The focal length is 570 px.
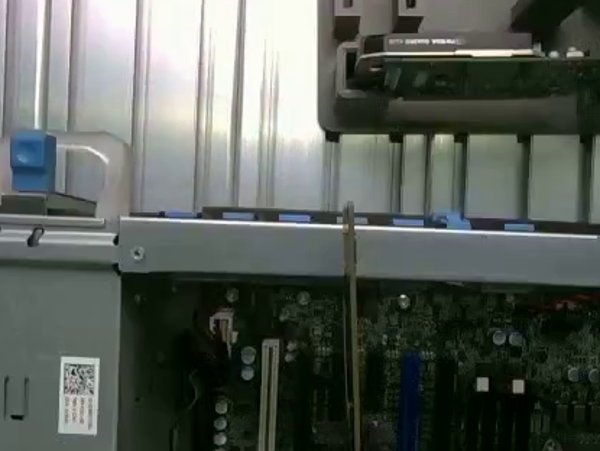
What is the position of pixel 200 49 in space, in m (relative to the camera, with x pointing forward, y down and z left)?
(0.355, -0.106, 0.060)

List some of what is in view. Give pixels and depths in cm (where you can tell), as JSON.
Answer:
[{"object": "blue-tabbed latch", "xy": [32, 158], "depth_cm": 19.5}, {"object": "ram", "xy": [352, 347]}]

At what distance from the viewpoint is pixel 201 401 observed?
0.321 metres

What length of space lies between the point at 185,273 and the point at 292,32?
21.4 cm

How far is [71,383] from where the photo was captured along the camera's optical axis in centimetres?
18.8

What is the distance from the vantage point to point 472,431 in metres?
0.326

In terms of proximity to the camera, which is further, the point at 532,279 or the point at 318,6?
the point at 318,6

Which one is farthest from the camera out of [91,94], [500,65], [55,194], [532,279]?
[91,94]

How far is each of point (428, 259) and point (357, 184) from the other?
172 millimetres

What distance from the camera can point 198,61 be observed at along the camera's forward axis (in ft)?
1.163

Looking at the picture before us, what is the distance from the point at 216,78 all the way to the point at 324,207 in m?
0.102

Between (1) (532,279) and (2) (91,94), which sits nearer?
(1) (532,279)

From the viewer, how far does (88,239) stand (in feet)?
0.615

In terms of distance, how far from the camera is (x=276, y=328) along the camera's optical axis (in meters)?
0.333

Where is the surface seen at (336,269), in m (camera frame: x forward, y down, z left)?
(0.184, 0.014, -0.012)

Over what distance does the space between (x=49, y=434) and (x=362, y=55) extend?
21.5cm

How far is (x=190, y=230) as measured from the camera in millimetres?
185

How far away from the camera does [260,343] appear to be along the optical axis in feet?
1.089
